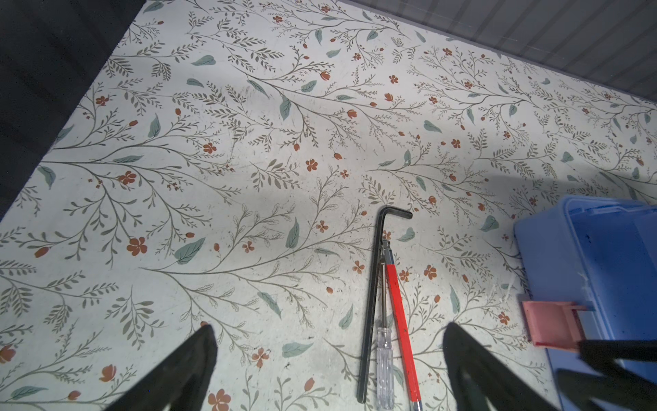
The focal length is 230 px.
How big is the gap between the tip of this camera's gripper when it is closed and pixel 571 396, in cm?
18.0

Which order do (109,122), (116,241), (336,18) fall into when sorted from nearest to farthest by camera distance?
1. (116,241)
2. (109,122)
3. (336,18)

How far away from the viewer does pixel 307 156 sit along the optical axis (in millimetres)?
310

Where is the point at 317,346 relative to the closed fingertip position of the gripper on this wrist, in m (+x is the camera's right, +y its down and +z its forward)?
(-0.011, 0.086, 0.145)

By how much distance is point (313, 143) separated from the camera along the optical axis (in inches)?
12.52

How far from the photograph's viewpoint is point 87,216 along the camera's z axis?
23.9cm

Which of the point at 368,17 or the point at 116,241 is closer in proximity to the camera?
the point at 116,241

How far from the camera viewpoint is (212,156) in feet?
0.937

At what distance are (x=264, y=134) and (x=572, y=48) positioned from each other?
65.7cm

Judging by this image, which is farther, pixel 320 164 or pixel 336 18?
pixel 336 18

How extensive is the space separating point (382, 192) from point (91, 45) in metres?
0.448

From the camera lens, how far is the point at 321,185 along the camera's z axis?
0.984 feet

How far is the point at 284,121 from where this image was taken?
0.320m

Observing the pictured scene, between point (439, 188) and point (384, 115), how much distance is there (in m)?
0.132

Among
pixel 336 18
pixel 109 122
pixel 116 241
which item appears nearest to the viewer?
pixel 116 241

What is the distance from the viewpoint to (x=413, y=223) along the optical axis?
30.7cm

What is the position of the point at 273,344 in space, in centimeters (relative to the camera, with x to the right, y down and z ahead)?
(-5.6, 13.1, 23.3)

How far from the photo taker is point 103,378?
20.1 centimetres

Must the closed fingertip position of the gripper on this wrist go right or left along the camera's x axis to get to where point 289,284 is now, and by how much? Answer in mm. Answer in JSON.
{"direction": "left", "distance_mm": 43}

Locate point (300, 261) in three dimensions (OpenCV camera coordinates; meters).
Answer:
(-0.032, 0.060, 0.264)

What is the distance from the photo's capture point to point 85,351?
0.672 ft

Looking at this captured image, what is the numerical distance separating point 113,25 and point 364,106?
0.399 m

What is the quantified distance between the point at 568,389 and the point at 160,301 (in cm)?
33.3

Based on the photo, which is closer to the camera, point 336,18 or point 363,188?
point 363,188

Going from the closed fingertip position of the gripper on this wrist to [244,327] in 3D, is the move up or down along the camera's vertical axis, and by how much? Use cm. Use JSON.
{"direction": "down", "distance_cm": 6.4}

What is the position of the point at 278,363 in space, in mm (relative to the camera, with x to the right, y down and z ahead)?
(-50, 146, 228)

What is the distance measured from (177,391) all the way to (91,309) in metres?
0.229
